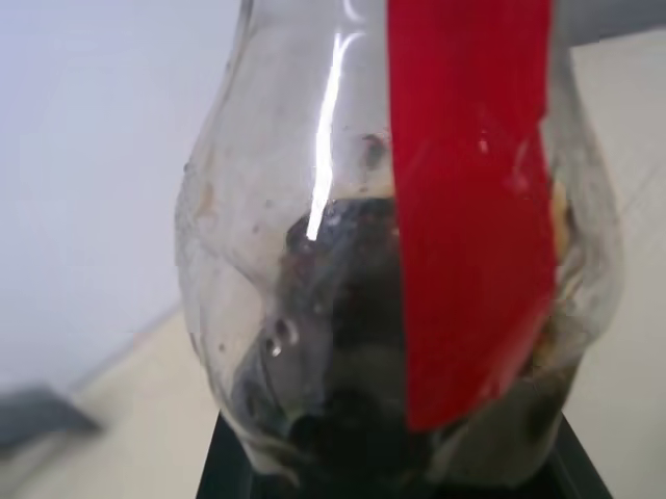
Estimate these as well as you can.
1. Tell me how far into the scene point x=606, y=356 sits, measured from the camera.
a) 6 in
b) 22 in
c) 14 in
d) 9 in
d)
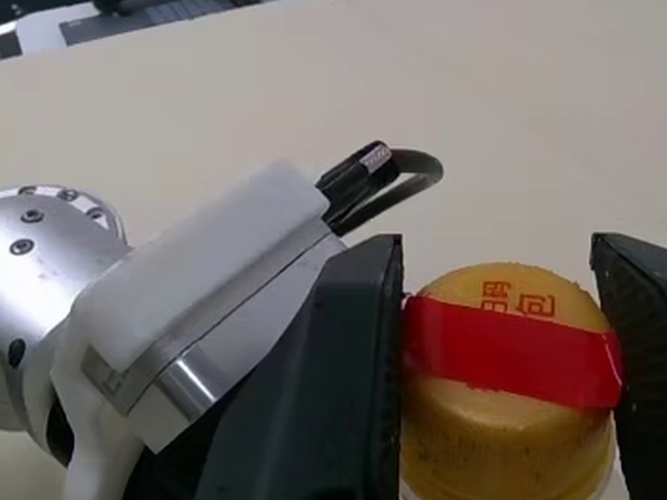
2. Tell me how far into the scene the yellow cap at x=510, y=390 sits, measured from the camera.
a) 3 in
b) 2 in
a)
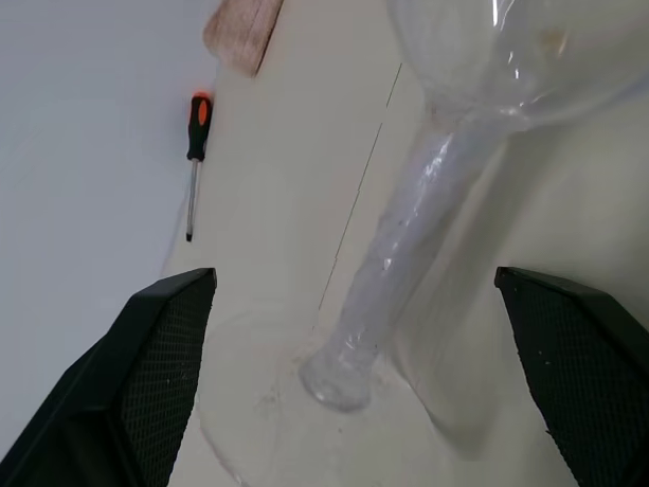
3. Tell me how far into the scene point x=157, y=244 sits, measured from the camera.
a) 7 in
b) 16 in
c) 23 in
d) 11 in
c)
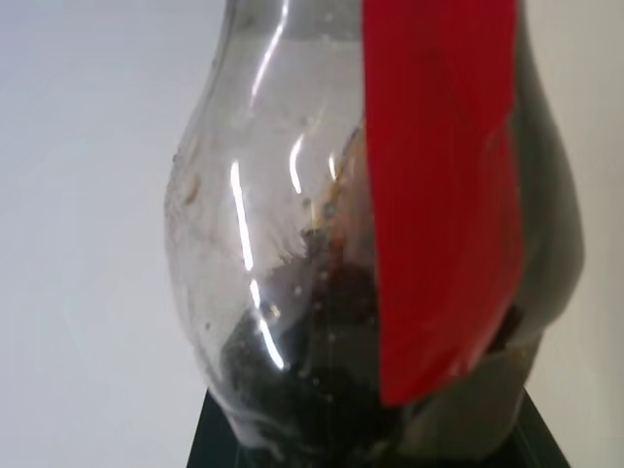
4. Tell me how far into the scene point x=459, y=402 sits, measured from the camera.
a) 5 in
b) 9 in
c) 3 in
c)
